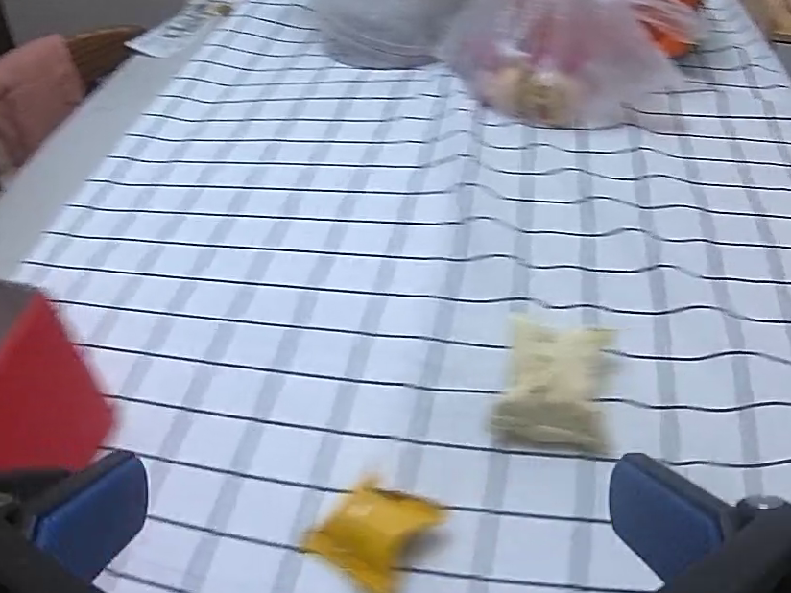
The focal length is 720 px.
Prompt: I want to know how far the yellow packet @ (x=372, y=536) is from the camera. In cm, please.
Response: 32.3 centimeters

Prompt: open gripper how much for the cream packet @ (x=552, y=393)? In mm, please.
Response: 51 millimeters

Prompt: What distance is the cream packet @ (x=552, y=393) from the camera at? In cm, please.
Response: 35.4 centimeters

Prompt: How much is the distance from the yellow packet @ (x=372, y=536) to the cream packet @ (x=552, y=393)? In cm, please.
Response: 11.5 centimeters

